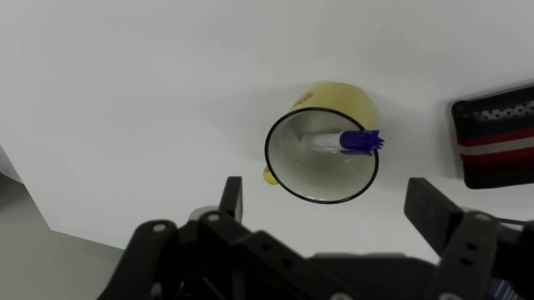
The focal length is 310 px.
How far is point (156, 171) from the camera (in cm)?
47.3
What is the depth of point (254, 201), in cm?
43.9
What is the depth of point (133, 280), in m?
0.084
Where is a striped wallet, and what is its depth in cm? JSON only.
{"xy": [494, 118], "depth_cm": 25.9}
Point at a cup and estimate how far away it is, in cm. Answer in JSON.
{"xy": [327, 177], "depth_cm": 29.4}
